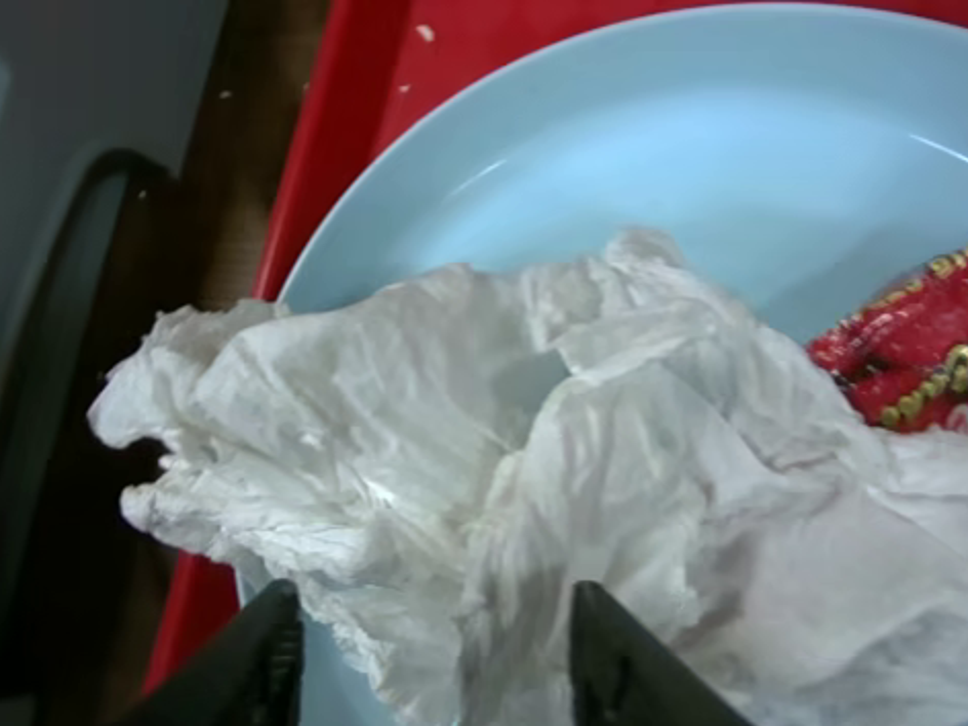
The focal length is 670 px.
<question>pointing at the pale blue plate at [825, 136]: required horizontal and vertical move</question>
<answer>right by 7.9 centimetres, up by 5.8 centimetres</answer>
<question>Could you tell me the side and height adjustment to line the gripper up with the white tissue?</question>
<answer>right by 0.4 centimetres, up by 1.6 centimetres</answer>
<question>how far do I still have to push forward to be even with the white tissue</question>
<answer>1.9 centimetres</answer>
